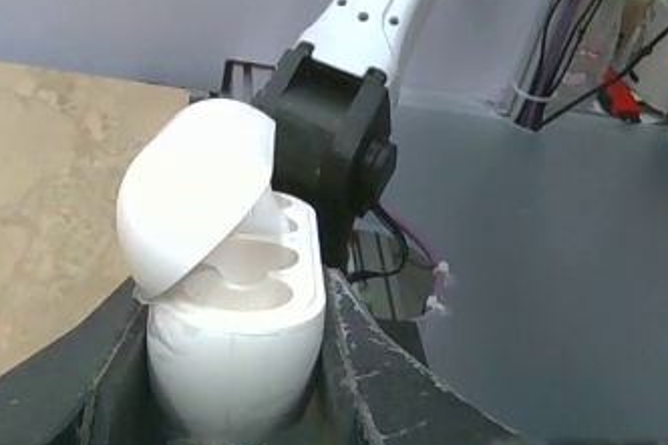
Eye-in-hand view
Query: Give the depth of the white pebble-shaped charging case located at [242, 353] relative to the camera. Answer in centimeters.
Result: ~9.6 cm
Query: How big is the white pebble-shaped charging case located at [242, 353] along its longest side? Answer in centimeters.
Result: ~4.9 cm
